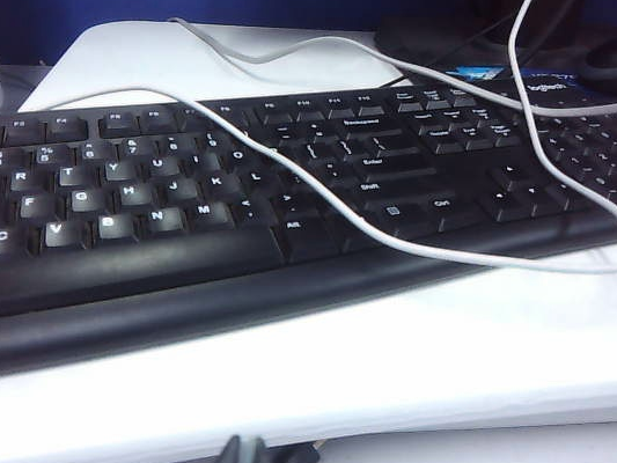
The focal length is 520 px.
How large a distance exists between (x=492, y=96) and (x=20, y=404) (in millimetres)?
290

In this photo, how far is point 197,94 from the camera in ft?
1.226

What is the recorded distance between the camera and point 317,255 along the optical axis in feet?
0.680

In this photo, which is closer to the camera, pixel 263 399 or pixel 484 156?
pixel 263 399

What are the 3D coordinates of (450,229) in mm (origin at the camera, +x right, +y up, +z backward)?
(60, 1, -224)

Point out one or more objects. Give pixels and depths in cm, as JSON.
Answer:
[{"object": "black keyboard", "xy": [149, 207], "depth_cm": 21.5}]

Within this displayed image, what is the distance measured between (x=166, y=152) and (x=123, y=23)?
31.7cm

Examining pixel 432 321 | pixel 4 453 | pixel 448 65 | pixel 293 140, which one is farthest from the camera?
pixel 448 65

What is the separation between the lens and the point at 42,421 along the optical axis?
0.532 ft

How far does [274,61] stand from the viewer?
0.444m

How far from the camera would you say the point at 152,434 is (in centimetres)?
16.2

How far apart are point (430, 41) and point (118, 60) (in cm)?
26.4

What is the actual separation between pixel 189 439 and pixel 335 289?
76 mm

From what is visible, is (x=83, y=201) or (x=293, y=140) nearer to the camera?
(x=83, y=201)

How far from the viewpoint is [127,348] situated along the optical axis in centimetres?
18.6

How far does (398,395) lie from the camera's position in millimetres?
179

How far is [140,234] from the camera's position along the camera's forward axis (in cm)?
20.4

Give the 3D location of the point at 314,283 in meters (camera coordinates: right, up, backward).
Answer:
(0.002, -0.020, -0.203)
